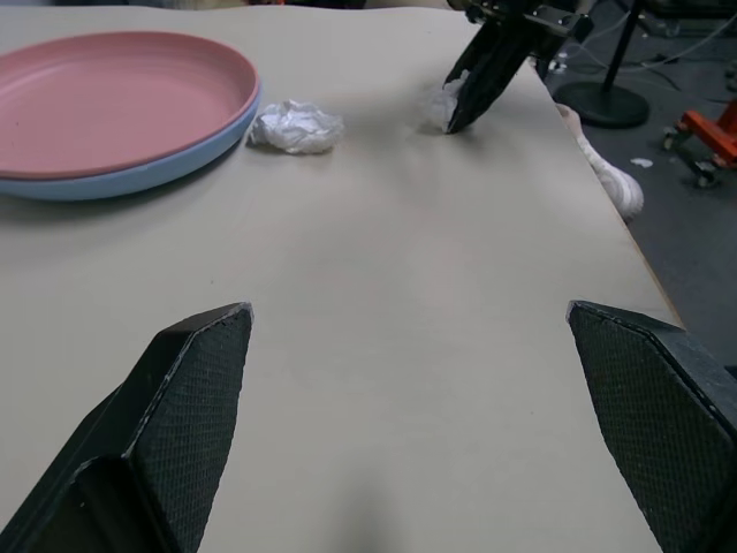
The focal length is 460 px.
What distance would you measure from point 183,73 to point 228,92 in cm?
5.4

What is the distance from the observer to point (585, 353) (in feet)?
0.315

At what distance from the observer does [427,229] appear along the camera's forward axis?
0.794 ft

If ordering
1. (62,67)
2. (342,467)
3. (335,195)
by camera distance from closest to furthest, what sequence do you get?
(342,467), (335,195), (62,67)

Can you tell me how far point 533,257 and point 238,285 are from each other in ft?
0.476

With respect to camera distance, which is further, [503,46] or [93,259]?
[503,46]

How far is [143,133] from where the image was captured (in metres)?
0.299

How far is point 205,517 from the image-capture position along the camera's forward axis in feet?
0.238

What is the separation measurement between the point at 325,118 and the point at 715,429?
0.286m

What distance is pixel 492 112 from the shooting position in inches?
13.26

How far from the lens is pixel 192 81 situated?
348mm

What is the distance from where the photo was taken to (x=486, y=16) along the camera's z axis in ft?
0.940

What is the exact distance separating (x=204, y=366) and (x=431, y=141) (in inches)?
10.49

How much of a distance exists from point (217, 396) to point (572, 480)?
0.122 metres

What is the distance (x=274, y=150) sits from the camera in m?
0.299

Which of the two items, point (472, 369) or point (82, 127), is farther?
point (82, 127)

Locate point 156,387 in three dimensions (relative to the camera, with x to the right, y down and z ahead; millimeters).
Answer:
(-30, 15, 63)

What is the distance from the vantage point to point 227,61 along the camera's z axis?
340mm

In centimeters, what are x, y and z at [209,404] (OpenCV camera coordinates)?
(-2.7, 2.1, 7.7)

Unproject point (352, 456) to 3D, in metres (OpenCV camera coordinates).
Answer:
(-0.005, 0.060, 0.154)

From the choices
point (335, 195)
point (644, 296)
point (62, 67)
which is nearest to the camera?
point (644, 296)

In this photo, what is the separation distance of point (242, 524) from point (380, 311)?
0.098 m
